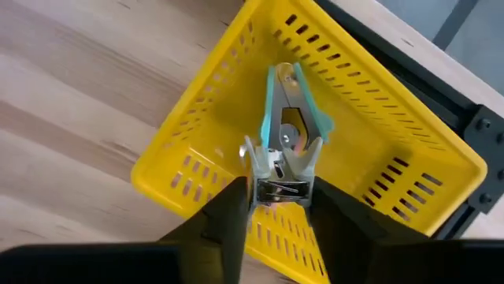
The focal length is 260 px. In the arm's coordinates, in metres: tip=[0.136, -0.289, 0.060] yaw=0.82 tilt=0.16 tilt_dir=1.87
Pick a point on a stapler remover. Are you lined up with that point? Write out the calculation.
Stapler remover: pixel (277, 183)
Spot straight below the gripper: (281, 185)
Gap right in the picture ≈ -0.005 m
Gap up in the picture ≈ 0.007 m
Picture right, in the arm's axes = (cos(yaw), sin(yaw)) = (cos(0.82), sin(0.82)) = (0.682, 0.731)
Picture up, in the arm's axes = (-sin(yaw), cos(yaw)) = (-0.731, 0.682)
Move = gap right × picture right + gap up × picture up = -0.005 × (0.682, 0.731) + 0.007 × (-0.731, 0.682) = (-0.009, 0.001) m
Target = tip + move = (0.136, -0.289) + (-0.009, 0.001) = (0.127, -0.288) m
Distance to move = √((-0.009)² + 0.001²) = 0.009 m
Lined up (within 0.02 m)? 0.009 < 0.02, so yes
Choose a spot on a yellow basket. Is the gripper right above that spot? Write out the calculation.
Yellow basket: pixel (205, 134)
Spot straight below the gripper: (281, 185)
Gap right in the picture ≈ -0.040 m
Gap up in the picture ≈ 0.009 m
Picture right, in the arm's axes = (cos(yaw), sin(yaw)) = (cos(0.82), sin(0.82)) = (0.682, 0.731)
Picture up, in the arm's axes = (-sin(yaw), cos(yaw)) = (-0.731, 0.682)
Move = gap right × picture right + gap up × picture up = -0.040 × (0.682, 0.731) + 0.009 × (-0.731, 0.682) = (-0.034, -0.023) m
Target = tip + move = (0.136, -0.289) + (-0.034, -0.023) = (0.102, -0.312) m
Distance to move = √((-0.034)² + (-0.023)²) = 0.041 m
Lined up (within 0.02 m)? 0.041 ≥ 0.02, so no
